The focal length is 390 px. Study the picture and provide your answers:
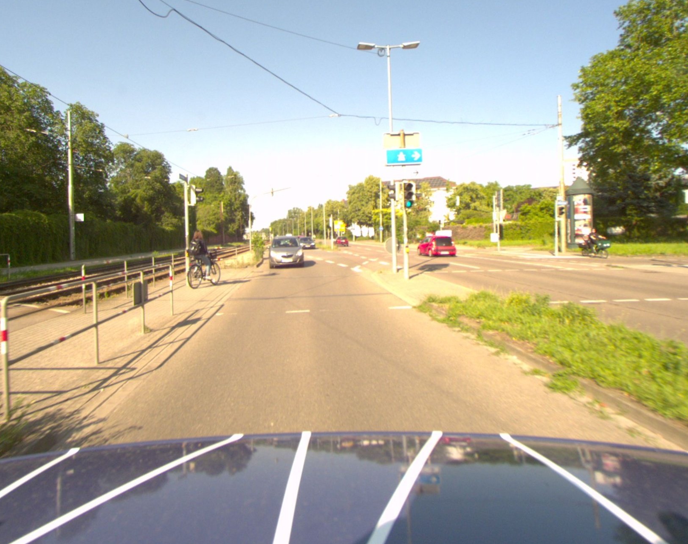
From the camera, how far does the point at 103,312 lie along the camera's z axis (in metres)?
8.20

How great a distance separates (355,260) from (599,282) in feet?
44.6

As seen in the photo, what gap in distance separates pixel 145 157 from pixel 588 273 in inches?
1966

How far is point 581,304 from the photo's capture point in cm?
912

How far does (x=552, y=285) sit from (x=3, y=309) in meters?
14.9

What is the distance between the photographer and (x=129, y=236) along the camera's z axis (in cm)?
3530

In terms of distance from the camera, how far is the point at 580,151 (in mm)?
33005

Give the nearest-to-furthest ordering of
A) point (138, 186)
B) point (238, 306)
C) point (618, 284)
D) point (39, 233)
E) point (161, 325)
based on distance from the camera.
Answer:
point (161, 325) < point (238, 306) < point (618, 284) < point (39, 233) < point (138, 186)

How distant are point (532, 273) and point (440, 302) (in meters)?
9.14

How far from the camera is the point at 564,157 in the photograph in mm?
27634

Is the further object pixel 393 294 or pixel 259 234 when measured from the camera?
pixel 259 234

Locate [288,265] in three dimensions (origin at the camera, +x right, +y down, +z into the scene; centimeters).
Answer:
(-274, -34, 1814)

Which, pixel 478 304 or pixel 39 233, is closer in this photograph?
pixel 478 304

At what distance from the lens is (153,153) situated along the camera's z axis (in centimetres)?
4916

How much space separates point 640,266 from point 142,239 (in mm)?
40079

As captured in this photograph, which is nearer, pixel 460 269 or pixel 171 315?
pixel 171 315

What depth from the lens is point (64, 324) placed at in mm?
7057

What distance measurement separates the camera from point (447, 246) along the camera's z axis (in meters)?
23.8

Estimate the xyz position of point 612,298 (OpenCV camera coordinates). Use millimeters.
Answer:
(6259, 588, 9924)

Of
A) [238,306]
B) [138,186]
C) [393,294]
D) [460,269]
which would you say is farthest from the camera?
[138,186]

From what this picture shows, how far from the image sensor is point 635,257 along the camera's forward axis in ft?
78.9

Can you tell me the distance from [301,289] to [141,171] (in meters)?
44.8

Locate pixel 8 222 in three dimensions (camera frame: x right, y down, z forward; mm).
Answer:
(-18790, -2706, 19673)
